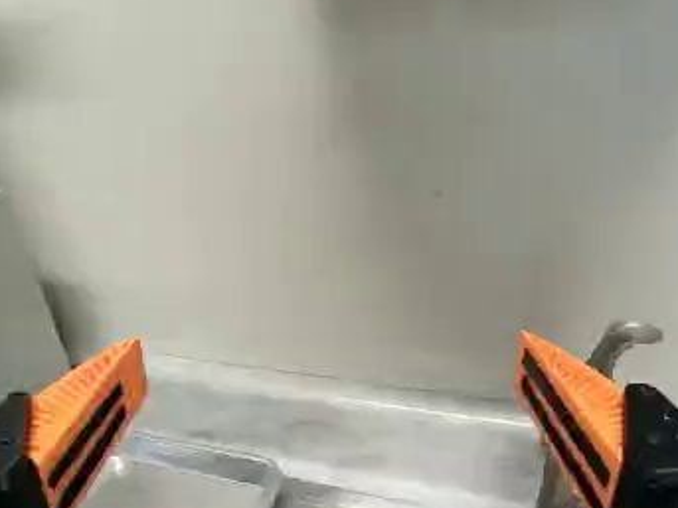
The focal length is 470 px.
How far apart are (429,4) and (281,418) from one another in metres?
0.410

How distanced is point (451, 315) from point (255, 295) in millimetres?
192

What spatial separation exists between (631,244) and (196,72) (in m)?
0.376

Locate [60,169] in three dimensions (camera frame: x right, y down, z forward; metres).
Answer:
(-0.287, -0.087, 0.475)

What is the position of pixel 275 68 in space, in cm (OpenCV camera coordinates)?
(-5.2, -15.0, 37.7)

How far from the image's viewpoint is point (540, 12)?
1.040 feet

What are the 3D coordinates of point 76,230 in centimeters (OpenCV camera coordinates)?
(-28.5, -2.6, 50.4)

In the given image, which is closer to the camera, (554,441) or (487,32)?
(554,441)

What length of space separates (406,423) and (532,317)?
0.159 meters

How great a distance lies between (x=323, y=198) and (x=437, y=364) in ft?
0.635

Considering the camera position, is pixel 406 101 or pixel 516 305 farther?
pixel 516 305

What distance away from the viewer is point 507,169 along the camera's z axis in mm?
366

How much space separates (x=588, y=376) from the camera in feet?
0.489

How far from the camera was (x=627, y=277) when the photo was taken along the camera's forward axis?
379mm

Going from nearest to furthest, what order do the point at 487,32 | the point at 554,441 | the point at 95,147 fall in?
1. the point at 554,441
2. the point at 487,32
3. the point at 95,147

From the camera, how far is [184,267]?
48.8 cm

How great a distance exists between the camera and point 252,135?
16.02 inches

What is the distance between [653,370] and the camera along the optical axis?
0.406 meters

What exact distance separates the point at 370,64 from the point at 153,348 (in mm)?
402

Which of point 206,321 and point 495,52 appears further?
point 206,321

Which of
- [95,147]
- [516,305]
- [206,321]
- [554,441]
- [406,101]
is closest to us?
[554,441]

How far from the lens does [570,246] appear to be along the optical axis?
14.92 inches

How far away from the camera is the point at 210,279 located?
48.7 centimetres
